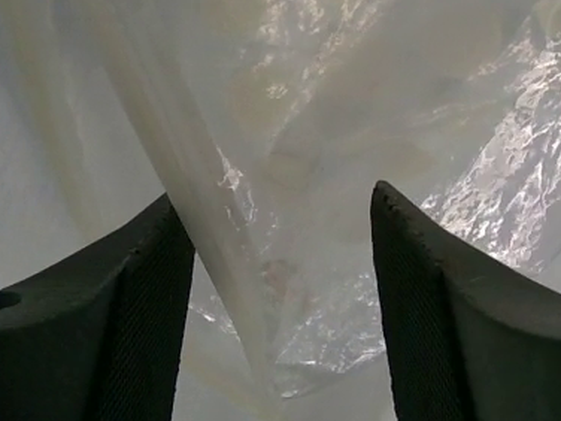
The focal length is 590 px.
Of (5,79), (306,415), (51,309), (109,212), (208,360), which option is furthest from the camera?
(306,415)

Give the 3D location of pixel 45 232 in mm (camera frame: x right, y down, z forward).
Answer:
(-90, 8, 223)

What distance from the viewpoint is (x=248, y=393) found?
32.7 cm

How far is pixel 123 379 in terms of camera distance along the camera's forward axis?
87mm

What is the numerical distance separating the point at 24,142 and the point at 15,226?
1.30 inches

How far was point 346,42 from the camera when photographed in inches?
9.97

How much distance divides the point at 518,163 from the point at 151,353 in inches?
12.54

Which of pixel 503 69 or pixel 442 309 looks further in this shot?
pixel 503 69

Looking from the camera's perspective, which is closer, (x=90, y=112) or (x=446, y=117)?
(x=90, y=112)

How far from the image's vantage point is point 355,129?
0.915ft

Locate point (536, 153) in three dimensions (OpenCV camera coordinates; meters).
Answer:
(0.163, -0.037, 0.371)

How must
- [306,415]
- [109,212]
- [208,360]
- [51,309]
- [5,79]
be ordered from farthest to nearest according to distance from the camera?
[306,415] > [208,360] > [109,212] > [5,79] > [51,309]

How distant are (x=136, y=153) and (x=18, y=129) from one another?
44 millimetres

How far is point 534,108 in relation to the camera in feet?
1.161

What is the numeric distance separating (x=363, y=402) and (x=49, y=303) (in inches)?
13.58

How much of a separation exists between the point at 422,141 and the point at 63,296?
25.6 cm

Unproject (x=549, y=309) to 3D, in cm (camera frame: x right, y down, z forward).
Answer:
(3.5, 1.3, 7.8)

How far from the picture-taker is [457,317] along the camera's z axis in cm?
8.6

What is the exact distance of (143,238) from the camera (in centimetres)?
11.5

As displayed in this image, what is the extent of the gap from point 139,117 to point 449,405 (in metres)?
0.170

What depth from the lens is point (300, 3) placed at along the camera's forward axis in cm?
23.1

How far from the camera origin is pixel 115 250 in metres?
0.110

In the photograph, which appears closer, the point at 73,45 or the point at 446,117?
the point at 73,45
